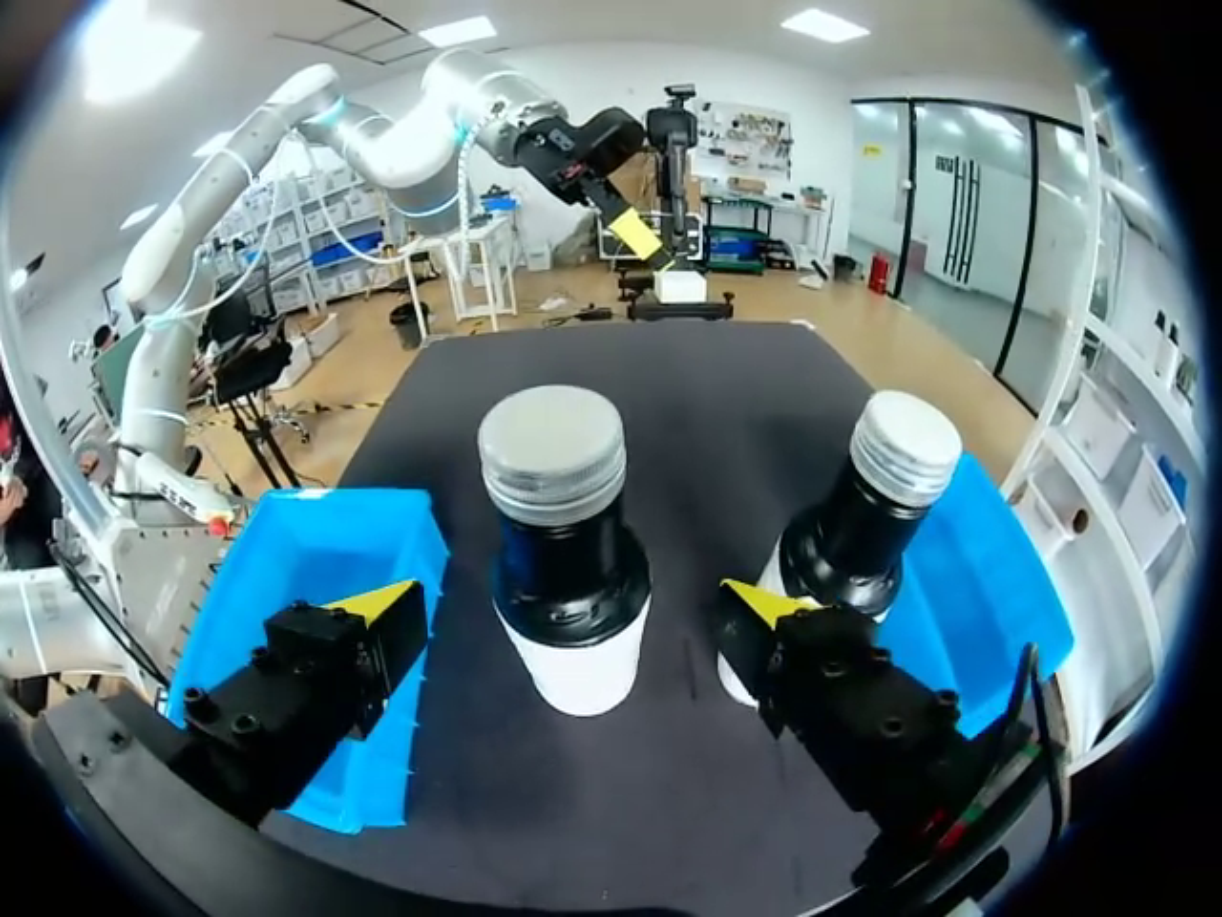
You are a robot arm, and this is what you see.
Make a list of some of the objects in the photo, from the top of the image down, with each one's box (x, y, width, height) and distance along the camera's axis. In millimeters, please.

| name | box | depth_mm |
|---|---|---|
| white storage bin | [525, 245, 27, 26] | 3668 |
| red fire extinguisher | [869, 254, 21, 40] | 3092 |
| black trash can | [390, 300, 40, 50] | 2251 |
| white storage bin | [306, 313, 34, 46] | 2555 |
| white storage bin | [269, 338, 42, 54] | 2298 |
| black bottle | [479, 386, 172, 330] | 122 |
| black bottle | [718, 392, 244, 311] | 121 |

